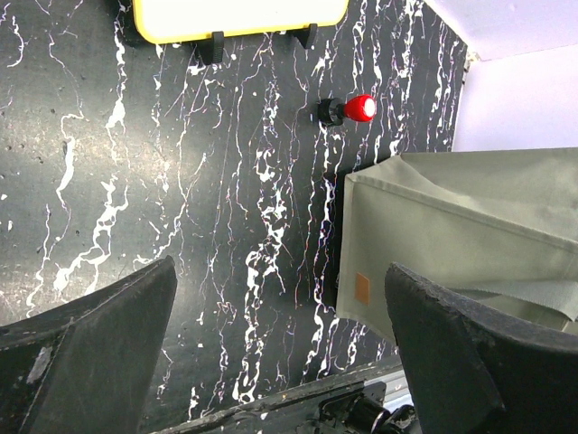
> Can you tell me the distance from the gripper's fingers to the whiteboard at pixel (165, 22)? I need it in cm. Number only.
27.9
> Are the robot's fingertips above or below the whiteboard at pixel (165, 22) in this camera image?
below
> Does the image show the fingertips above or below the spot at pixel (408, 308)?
above
